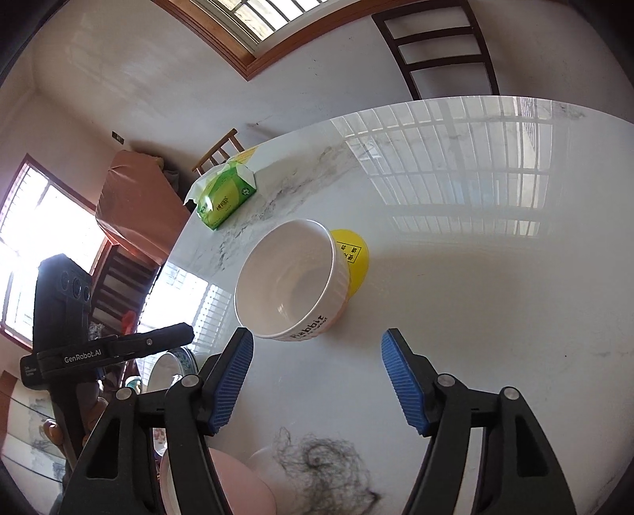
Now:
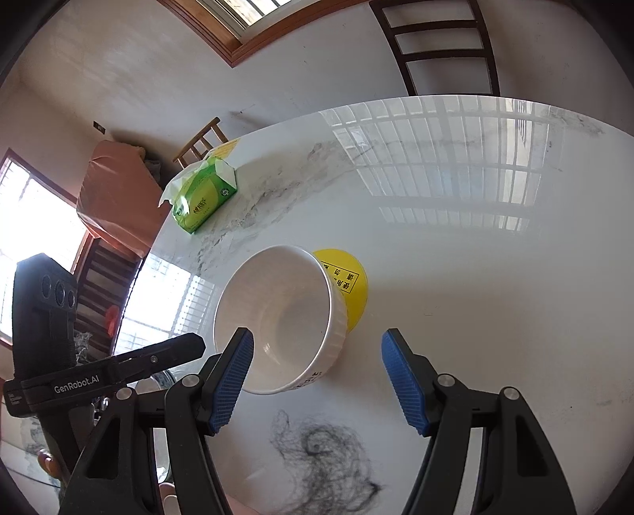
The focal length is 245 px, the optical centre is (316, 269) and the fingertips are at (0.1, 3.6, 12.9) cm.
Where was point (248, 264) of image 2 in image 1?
[265, 240]
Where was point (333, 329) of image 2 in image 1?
[333, 285]
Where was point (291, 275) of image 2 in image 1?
[303, 247]
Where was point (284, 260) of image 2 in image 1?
[297, 233]
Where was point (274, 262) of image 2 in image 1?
[288, 236]
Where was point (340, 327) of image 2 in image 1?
[341, 288]
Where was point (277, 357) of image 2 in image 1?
[288, 314]
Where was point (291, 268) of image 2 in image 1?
[302, 239]
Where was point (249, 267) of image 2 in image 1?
[266, 242]
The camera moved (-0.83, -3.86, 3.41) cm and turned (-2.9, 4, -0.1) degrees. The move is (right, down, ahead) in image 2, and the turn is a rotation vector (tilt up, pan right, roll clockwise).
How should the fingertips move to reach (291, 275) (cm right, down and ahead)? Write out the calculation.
In image 1: (303, 247)
Lens distortion: small
With the camera's turn undone = (303, 247) rotated by (2.9, -4, 0.1) degrees = (286, 234)
Disparity in y = 234 - 275 = -41 px
Pixels from centre = 234 - 269 = -35 px
Depth = (focal length * move down - pixels from centre * move ahead) / disparity = (245 * (-3.86) - (-35) * 3.41) / (-41) = (-945.7 - (-119.35)) / (-41) = -826.35 / (-41) = 20.2 cm
Right of the camera = (x - centre x) * depth / focal length = (291 - 316) * 20.2 / 245 = -2.1 cm
Down from the camera = (y - centre y) * depth / focal length = (275 - 269) * 20.2 / 245 = 0.5 cm
Offset = (right, down, depth) - fingertips = (-2.1, 0.5, 20.2) - (0.1, 3.6, 12.9) = (-2.2, -3.1, 7.3) cm
Between the fingers? no
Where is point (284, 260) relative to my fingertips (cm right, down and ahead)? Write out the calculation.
In image 1: (297, 233)
Lens distortion: small
With the camera's turn undone = (297, 233) rotated by (2.9, -4, 0.1) degrees = (279, 220)
Disparity in y = 220 - 260 = -40 px
Pixels from centre = 220 - 269 = -49 px
Depth = (focal length * move down - pixels from centre * move ahead) / disparity = (245 * (-3.86) - (-49) * 3.41) / (-40) = (-945.7 - (-167.09)) / (-40) = -778.61 / (-40) = 19.5 cm
Right of the camera = (x - centre x) * depth / focal length = (284 - 316) * 19.5 / 245 = -2.5 cm
Down from the camera = (y - centre y) * depth / focal length = (260 - 269) * 19.5 / 245 = -0.7 cm
Offset = (right, down, depth) - fingertips = (-2.5, -0.7, 19.5) - (0.1, 3.6, 12.9) = (-2.6, -4.3, 6.6) cm
Between the fingers? no
